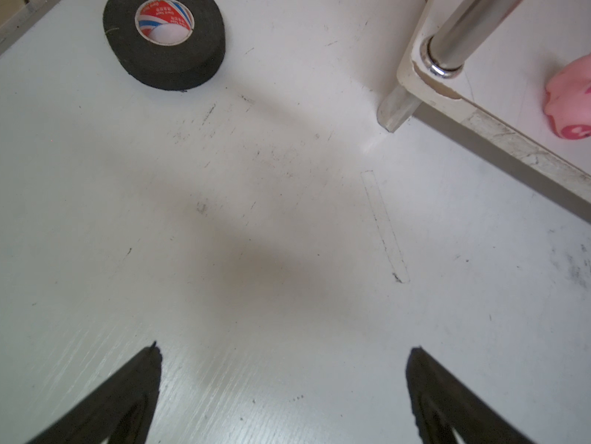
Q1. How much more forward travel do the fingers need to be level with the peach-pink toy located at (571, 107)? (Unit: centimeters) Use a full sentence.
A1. For the fingertips to be even with the peach-pink toy located at (571, 107), the arm must advance 10.1cm.

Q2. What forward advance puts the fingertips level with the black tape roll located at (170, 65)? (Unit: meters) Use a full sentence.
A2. The approach-axis offset between the TCP and the black tape roll located at (170, 65) is 0.151m.

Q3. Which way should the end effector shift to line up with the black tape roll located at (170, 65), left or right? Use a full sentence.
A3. To reach the black tape roll located at (170, 65), the hand has to go left.

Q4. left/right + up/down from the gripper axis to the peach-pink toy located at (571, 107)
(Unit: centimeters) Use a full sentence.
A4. To center the peach-pink toy located at (571, 107) on the tool axis, the gripper moves 17.5cm right and 7.8cm up.

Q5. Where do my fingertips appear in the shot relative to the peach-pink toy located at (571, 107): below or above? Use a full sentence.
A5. In the shot, the fingertips are below the peach-pink toy located at (571, 107).

